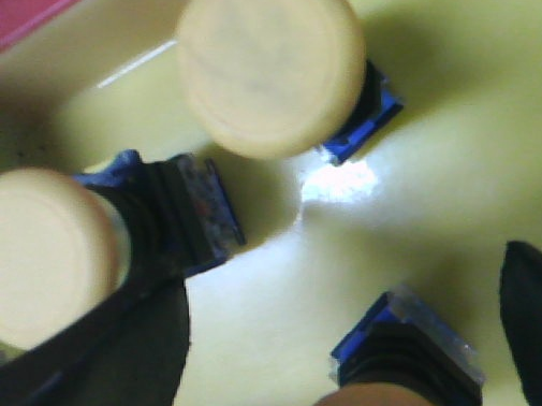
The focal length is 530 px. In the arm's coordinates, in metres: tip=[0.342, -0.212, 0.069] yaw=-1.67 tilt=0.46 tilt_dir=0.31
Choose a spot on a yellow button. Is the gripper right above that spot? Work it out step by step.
Yellow button: at (273, 43)
Going straight down, the gripper lands at: (386, 252)
Offset right in the image ≈ -0.010 m
Offset up in the image ≈ 0.050 m
Image right, in the arm's axes = (cos(yaw), sin(yaw)) = (cos(-1.67), sin(-1.67)) = (-0.099, -0.995)
Image up, in the arm's axes = (-sin(yaw), cos(yaw)) = (0.995, -0.099)
Move = offset right × image right + offset up × image up = -0.010 × (-0.099, -0.995) + 0.050 × (0.995, -0.099) = (0.051, 0.005) m
New position = tip + move = (0.342, -0.212) + (0.051, 0.005) = (0.393, -0.207) m
Length of the move = √(0.051² + 0.005²) = 0.051 m
Lined up (within 0.02 m)? 0.051 ≥ 0.02, so no
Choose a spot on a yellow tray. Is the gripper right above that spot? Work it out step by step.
Yellow tray: at (523, 22)
Going straight down, the gripper lands at: (386, 252)
Offset right in the image ≈ 0.046 m
Offset up in the image ≈ 0.071 m
Image right, in the arm's axes = (cos(yaw), sin(yaw)) = (cos(-1.67), sin(-1.67)) = (-0.099, -0.995)
Image up, in the arm's axes = (-sin(yaw), cos(yaw)) = (0.995, -0.099)
Move = offset right × image right + offset up × image up = 0.046 × (-0.099, -0.995) + 0.071 × (0.995, -0.099) = (0.066, -0.053) m
New position = tip + move = (0.342, -0.212) + (0.066, -0.053) = (0.408, -0.265) m
Length of the move = √(0.066² + (-0.053)²) = 0.085 m
Lined up (within 0.02 m)? 0.085 ≥ 0.02, so no
